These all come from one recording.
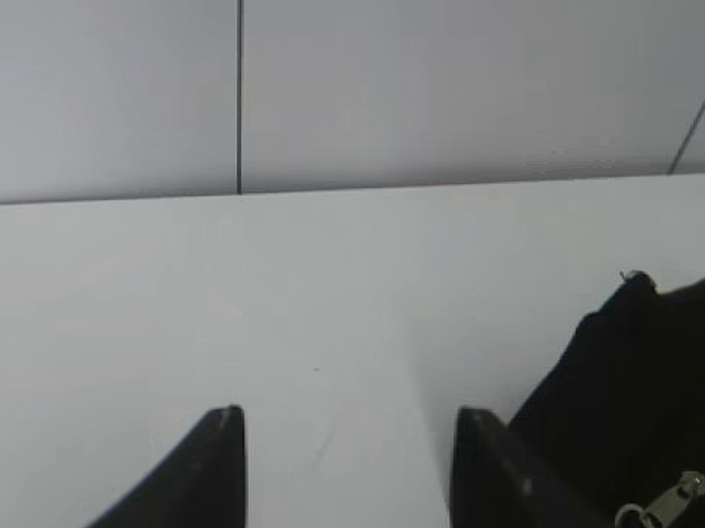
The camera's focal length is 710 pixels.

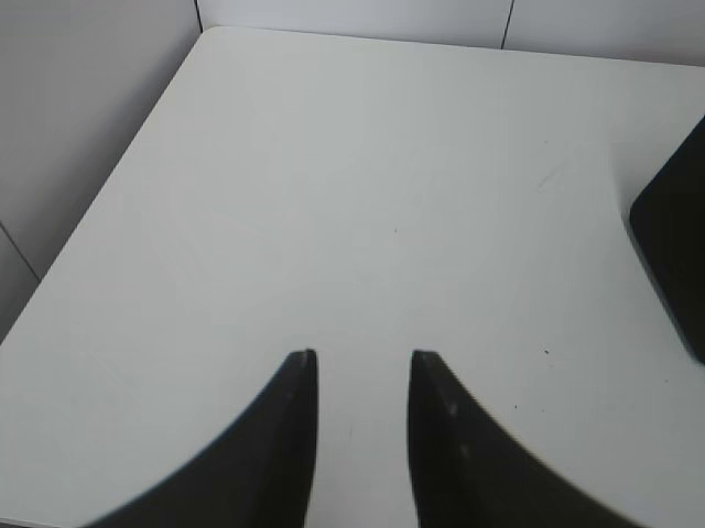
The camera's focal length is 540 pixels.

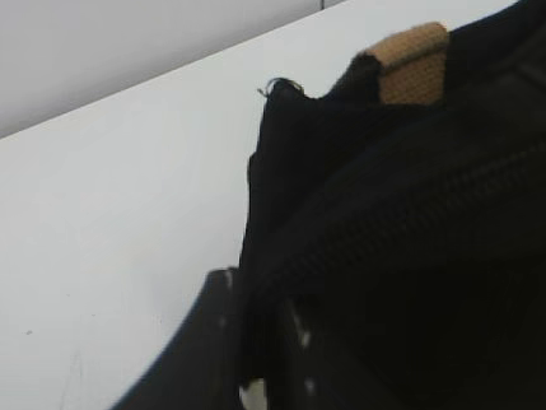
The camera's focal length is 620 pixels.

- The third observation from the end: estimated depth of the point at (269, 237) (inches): 19.0
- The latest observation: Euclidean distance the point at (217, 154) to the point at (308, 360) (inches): 17.4
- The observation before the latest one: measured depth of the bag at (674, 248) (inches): 15.2
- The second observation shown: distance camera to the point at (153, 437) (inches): 12.3
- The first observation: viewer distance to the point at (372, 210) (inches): 20.4
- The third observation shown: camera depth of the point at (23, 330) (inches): 15.9
